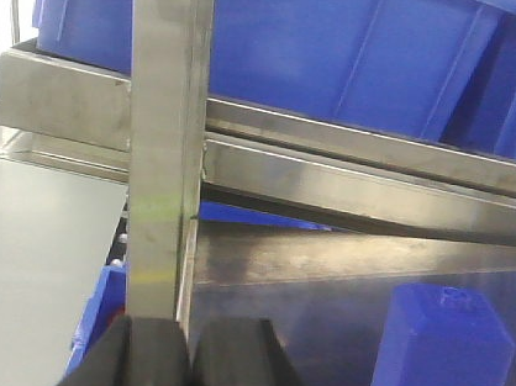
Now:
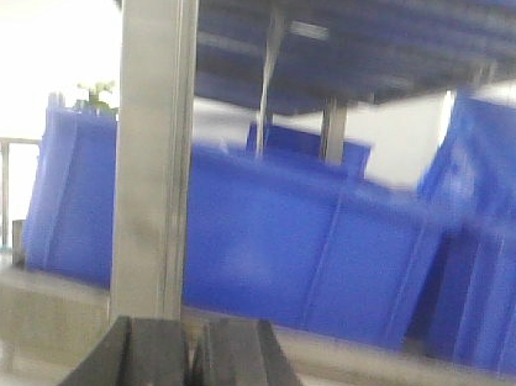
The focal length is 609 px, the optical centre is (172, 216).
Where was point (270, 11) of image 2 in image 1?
out of view
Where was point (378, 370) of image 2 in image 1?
[414, 160]
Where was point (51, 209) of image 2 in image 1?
out of view
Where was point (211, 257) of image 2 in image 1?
[241, 40]
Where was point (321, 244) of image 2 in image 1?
[364, 27]
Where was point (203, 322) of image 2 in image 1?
[230, 106]
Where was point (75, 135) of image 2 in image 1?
out of view
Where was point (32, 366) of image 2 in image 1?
[52, 154]
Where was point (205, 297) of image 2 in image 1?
[233, 87]
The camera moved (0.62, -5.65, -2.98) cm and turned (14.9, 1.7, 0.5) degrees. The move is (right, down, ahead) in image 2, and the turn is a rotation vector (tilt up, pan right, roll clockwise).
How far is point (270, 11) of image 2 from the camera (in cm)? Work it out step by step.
Same point in image 1: out of view, so can't triangulate
Depth by eye ≈ 117.9 cm
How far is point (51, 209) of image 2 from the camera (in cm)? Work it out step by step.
Same point in image 1: out of view, so can't triangulate
Depth by eye ≈ 64.6 cm
